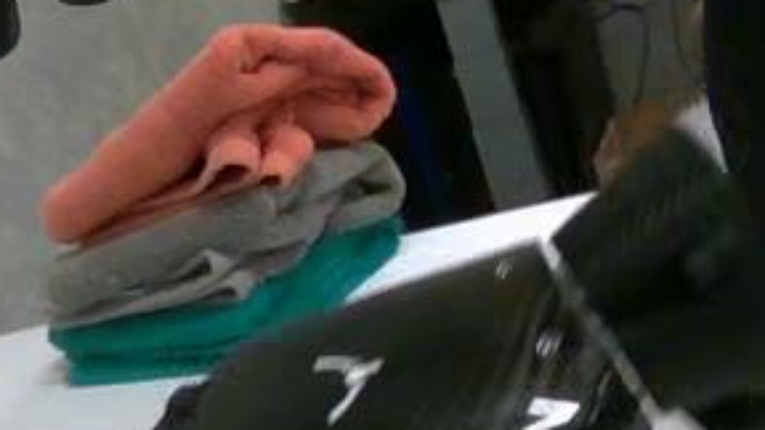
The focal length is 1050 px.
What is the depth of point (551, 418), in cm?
21.5
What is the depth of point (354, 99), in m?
0.652
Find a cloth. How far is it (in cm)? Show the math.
Location: (272, 91)
Opposite edges: (90, 154), (380, 67)
Size in pixels = √((380 − 90)² + (154 − 67)²) = 303 px
True size ≈ 19.0 cm
Depth = focal length × true size / size in pixels = 1050 × 19.0 / 303 = 65.8 cm
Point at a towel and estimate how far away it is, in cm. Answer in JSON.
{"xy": [213, 250], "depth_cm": 62.0}
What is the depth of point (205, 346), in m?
0.653
